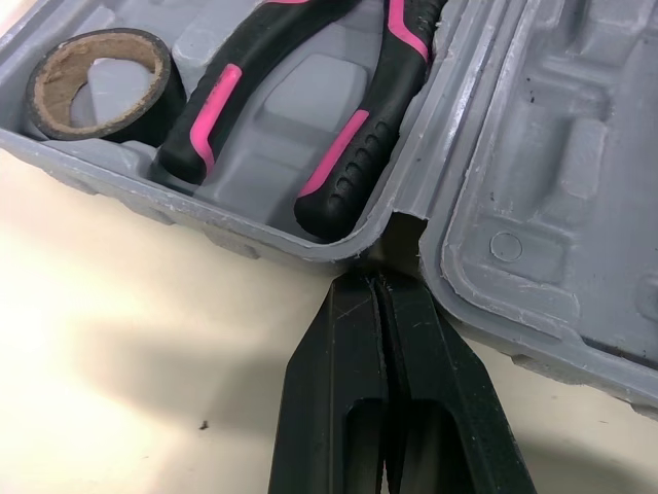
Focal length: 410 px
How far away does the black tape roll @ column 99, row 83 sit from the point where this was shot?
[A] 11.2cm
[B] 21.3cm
A
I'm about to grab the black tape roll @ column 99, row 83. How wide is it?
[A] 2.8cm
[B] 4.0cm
B
